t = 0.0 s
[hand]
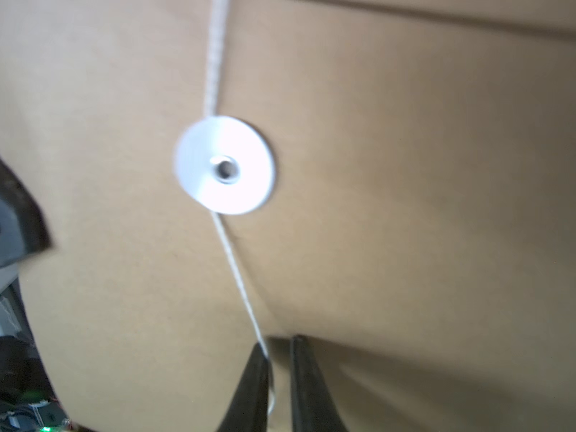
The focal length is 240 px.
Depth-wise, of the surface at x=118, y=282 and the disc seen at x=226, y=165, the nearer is the disc seen at x=226, y=165.
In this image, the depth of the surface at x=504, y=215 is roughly 6.0 cm.
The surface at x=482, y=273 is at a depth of 6.7 cm.
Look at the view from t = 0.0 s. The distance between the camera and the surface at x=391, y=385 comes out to 9.0 cm.
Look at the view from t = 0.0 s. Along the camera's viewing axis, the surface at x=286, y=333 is 9.0 cm out.
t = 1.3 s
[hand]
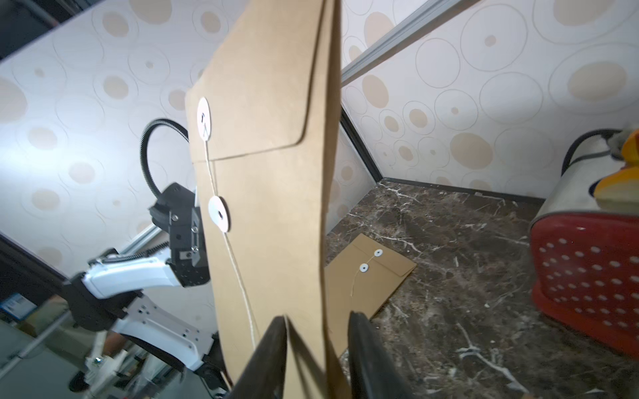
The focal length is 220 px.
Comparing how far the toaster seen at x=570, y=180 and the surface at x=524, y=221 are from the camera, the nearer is the toaster seen at x=570, y=180.
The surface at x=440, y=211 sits 61.7 cm from the camera.
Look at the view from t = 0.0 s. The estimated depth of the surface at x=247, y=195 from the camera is 6.9 cm.
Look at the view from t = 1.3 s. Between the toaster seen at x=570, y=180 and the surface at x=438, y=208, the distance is 35.3 cm.
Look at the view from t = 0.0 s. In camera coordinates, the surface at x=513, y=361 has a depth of 7.6 cm.
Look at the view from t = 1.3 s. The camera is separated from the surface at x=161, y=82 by 68.4 cm.
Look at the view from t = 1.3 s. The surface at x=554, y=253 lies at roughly 26.3 cm from the camera.
